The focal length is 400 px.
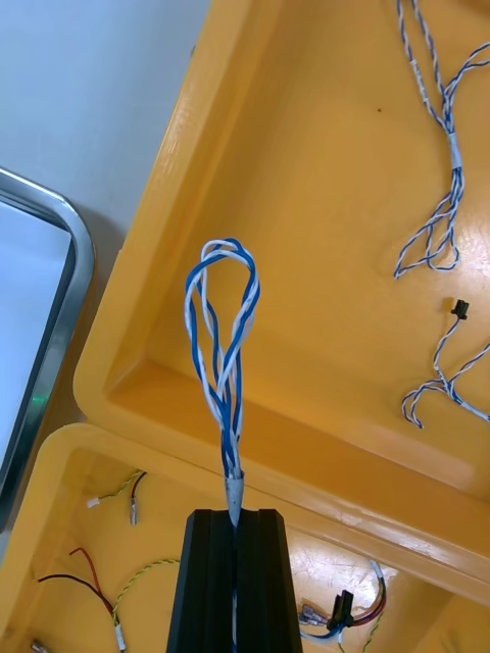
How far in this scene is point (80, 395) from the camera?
8.36 inches

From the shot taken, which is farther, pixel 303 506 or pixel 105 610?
pixel 105 610

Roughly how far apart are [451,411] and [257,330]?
0.478ft

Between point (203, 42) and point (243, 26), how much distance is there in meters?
0.018

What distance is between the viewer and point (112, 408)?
0.214m

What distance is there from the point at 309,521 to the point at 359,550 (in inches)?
1.39

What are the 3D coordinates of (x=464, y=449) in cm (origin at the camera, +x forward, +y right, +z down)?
(28.2, 16.2, 8.7)

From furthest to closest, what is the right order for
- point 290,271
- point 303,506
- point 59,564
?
point 59,564
point 290,271
point 303,506

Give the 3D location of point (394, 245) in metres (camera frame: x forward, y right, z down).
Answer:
(0.250, 0.099, -0.050)

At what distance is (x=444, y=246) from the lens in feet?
0.811

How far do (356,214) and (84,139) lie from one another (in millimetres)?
173

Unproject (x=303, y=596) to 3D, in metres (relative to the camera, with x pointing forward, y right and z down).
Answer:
(0.317, 0.054, 0.215)

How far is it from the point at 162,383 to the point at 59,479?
7.9cm

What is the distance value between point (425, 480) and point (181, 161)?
0.263 m

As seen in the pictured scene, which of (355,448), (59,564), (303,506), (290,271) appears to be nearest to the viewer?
(303,506)

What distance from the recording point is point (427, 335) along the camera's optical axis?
0.263 m

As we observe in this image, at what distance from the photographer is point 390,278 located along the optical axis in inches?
10.04

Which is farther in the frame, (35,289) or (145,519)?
(145,519)

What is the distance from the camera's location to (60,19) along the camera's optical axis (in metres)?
0.229

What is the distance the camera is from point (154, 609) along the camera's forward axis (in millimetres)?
324

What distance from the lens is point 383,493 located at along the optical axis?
0.246 m

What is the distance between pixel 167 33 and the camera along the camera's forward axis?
229 millimetres
